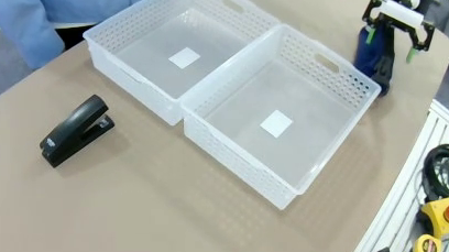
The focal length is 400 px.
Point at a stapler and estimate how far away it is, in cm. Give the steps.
Location: (77, 129)
Endpoints: (42, 155), (108, 107)
Span in the image = √((108 - 42)² + (155 - 107)²) = 82 px
Physical span ≈ 11.9 cm
Depth = focal length × physical span / span in the image = 400 × 11.9 / 82 = 58.0 cm
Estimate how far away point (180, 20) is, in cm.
76.7
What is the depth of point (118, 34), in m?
0.680
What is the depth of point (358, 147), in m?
0.637
